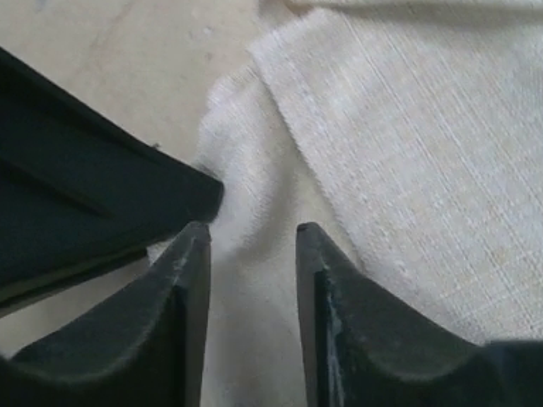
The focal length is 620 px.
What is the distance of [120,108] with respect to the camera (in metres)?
0.222

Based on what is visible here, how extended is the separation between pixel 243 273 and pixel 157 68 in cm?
8.5

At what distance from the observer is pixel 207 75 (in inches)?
8.01

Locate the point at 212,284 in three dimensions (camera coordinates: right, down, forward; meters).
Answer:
(-0.017, 0.024, 0.181)

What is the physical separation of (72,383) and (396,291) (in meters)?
0.117

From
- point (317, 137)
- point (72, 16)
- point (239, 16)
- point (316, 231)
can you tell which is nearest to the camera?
point (316, 231)

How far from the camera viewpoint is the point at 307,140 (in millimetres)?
166

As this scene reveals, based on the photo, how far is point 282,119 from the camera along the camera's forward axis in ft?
0.568

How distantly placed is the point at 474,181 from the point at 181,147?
9.9cm

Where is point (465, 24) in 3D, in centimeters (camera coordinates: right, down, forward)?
(4.8, -4.4, 15.0)

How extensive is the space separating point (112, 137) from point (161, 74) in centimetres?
5.7

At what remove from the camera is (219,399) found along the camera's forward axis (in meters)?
0.182

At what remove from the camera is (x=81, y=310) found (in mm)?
220

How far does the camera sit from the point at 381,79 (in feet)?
0.527

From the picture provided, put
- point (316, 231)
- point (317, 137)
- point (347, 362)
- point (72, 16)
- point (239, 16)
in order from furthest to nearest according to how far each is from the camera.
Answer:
point (72, 16) > point (239, 16) > point (317, 137) > point (316, 231) > point (347, 362)

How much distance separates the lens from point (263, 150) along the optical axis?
0.173 meters

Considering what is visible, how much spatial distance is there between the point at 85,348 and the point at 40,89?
99 mm

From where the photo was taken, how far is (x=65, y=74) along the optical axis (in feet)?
0.792

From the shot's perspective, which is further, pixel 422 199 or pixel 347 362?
pixel 422 199

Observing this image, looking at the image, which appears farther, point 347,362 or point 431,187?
point 431,187

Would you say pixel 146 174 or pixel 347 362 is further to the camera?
pixel 146 174

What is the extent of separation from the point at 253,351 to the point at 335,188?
53 millimetres

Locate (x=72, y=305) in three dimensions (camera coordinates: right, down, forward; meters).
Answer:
(-0.072, 0.037, 0.222)
